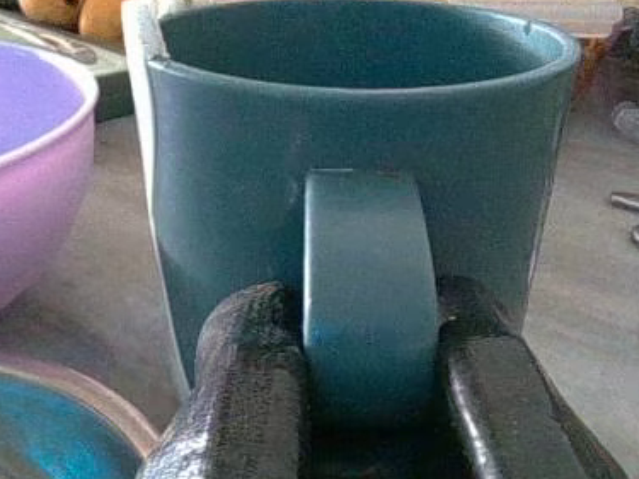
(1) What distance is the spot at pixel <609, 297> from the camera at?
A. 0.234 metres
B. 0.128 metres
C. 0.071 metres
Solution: A
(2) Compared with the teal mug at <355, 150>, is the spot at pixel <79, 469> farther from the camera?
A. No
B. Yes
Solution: B
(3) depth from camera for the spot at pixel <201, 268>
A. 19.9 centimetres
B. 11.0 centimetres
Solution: B
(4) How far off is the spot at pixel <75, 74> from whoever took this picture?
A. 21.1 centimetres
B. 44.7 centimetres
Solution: A
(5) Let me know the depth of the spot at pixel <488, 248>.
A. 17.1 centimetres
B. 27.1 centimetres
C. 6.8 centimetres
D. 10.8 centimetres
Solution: D
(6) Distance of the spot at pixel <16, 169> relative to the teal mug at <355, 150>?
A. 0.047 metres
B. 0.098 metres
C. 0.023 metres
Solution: B
